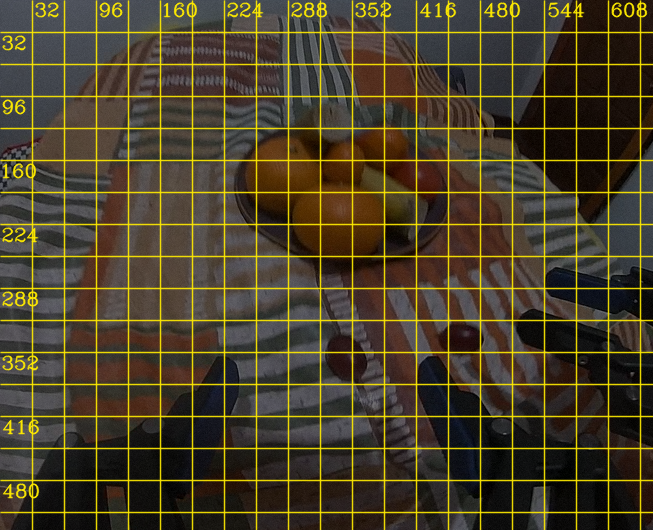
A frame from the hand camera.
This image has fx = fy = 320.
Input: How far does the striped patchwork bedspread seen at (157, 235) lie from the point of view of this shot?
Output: 246 millimetres.
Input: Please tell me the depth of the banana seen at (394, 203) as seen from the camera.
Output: 229 millimetres.
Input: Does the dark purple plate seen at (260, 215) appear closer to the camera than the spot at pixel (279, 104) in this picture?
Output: Yes.
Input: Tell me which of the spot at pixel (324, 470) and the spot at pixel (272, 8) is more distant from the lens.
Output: The spot at pixel (272, 8).
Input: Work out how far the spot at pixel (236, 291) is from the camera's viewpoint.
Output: 212 millimetres.
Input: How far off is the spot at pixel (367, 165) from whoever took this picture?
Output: 251 millimetres.
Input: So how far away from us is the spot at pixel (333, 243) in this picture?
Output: 206 millimetres.
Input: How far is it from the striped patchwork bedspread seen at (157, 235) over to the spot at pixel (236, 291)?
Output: 99 millimetres.
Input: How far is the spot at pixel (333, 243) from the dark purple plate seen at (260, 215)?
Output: 75 millimetres.
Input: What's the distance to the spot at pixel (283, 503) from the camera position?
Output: 125 millimetres.
